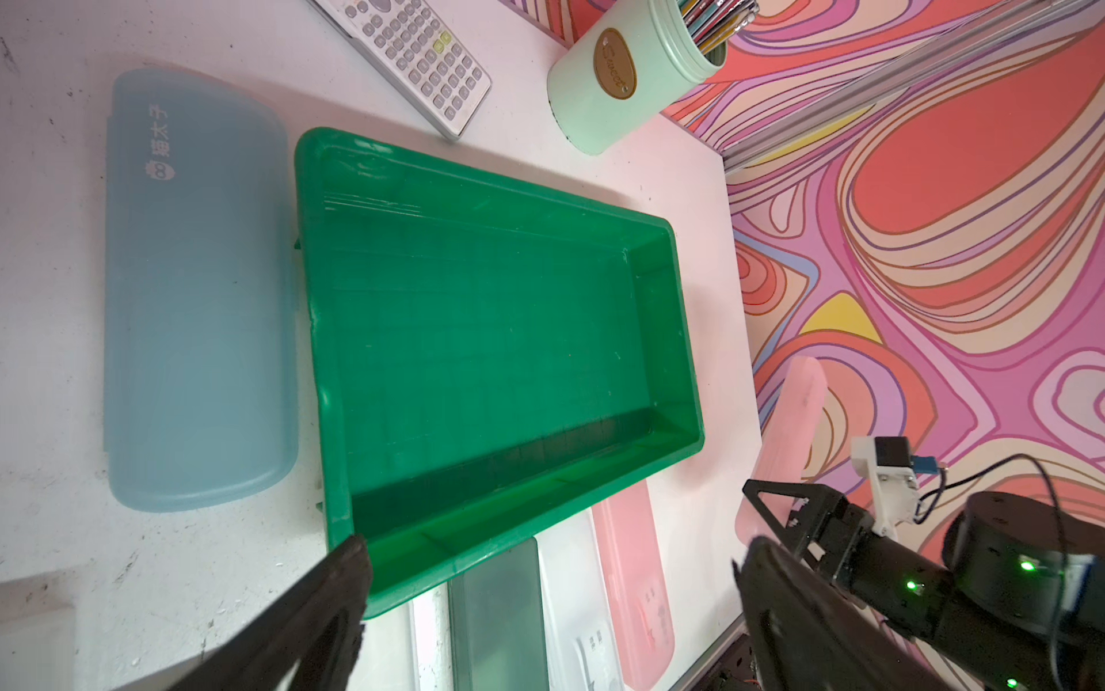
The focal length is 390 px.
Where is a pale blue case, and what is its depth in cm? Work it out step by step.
Pixel: (201, 435)
Edges: (200, 76), (200, 506)
Span in pixels = 506 − 76 = 430 px
Real span ≈ 21.7 cm
Distance = focal length × real span ÷ span in pixels = 390 × 21.7 ÷ 430 = 19.7 cm
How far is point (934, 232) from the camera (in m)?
0.556
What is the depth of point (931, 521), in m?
0.553
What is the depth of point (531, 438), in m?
0.346
